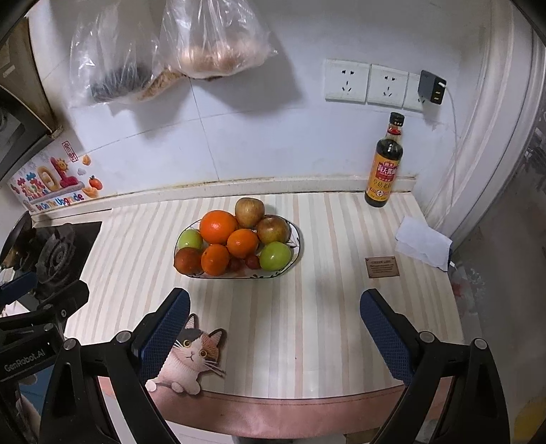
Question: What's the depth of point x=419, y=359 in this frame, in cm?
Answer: approx. 5.5 centimetres

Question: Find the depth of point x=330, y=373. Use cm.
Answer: approx. 29.8 centimetres

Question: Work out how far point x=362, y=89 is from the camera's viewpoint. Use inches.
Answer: approx. 13.9 inches

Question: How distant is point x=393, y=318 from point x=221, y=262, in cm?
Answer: approx. 35.6 centimetres

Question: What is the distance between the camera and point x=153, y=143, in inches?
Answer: approx. 18.0 inches

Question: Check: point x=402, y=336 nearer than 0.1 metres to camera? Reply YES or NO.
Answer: YES

